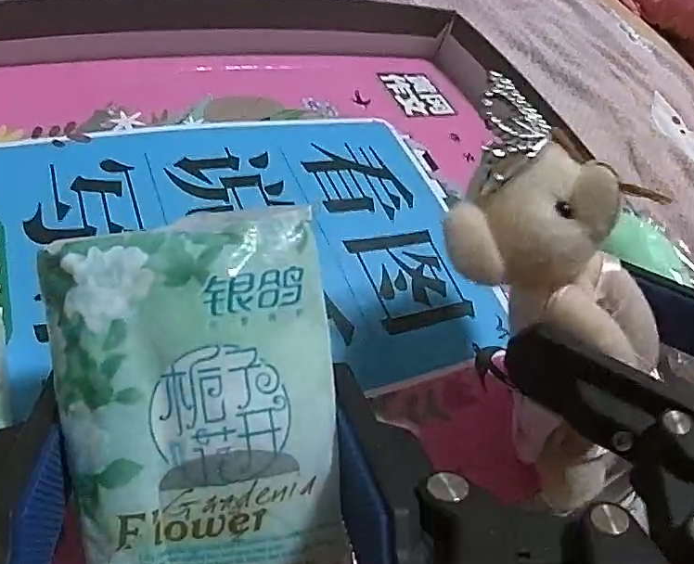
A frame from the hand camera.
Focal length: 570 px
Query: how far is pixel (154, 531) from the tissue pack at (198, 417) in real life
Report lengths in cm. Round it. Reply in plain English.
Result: 2 centimeters or so.
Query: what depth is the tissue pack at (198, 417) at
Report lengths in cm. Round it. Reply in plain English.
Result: I'd say 9 centimeters.
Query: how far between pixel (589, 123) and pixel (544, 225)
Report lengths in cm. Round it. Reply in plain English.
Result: approx 23 centimeters
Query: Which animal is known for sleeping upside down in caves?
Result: Bats are known for sleeping upside down in caves.
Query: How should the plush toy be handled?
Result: Grip its body gently, avoiding the headpiece
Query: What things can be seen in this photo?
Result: Tissue pack, plush toy, printed box, patterned cloth, gripper
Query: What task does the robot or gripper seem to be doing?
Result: It seems to be picking up or moving an item held between its jaws.
